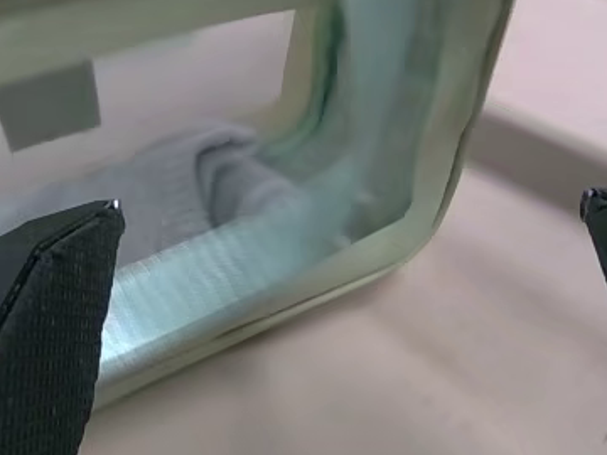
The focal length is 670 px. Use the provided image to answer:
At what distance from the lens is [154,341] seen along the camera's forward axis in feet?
0.721

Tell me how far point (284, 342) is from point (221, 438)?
4.7 cm

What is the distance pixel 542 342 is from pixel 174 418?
144 mm

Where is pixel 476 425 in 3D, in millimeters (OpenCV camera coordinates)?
(60, 69, 236)

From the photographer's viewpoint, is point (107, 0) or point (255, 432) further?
point (255, 432)

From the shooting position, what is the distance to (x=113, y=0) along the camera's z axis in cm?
14.1

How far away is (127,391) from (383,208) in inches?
4.41

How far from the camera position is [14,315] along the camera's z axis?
0.067m

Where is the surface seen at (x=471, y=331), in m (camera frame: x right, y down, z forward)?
(0.067, 0.041, 0.270)

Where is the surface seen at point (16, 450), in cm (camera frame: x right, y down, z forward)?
(-2.8, 2.2, 6.6)

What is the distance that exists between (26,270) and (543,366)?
0.226 meters

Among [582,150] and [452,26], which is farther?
[582,150]

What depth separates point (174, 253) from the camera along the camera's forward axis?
0.744ft

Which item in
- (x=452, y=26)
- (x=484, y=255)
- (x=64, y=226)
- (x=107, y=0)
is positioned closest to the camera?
(x=64, y=226)

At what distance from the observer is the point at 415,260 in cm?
29.8

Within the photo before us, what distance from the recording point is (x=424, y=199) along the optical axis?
259 millimetres

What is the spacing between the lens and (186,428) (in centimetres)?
22.6

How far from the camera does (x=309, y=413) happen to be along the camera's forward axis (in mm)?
235

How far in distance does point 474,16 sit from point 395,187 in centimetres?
6.8

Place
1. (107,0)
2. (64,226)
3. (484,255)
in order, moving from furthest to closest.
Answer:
(484,255) → (107,0) → (64,226)

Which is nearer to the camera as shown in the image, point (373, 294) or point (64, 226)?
point (64, 226)

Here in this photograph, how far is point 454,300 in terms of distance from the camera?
28.1 cm

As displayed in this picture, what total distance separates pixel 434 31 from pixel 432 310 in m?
0.118
